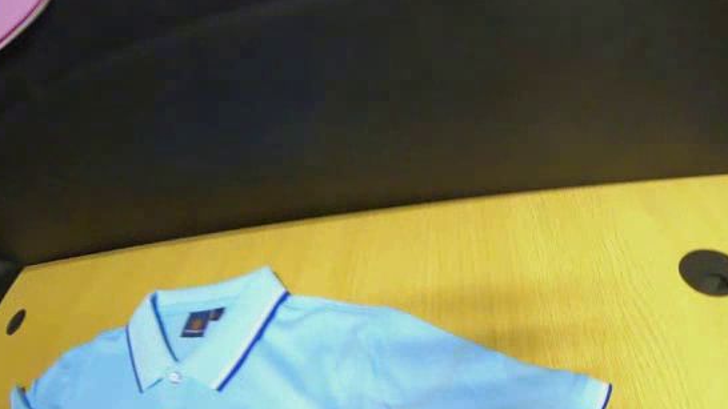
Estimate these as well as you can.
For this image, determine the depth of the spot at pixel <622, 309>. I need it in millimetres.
239 millimetres
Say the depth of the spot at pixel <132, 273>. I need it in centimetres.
46.4 centimetres
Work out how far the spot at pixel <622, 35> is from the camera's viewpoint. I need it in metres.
0.237 metres
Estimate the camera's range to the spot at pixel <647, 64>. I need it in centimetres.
25.0 centimetres
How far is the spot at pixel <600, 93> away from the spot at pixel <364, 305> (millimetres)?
261 millimetres
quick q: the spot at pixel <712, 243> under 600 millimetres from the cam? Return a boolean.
true
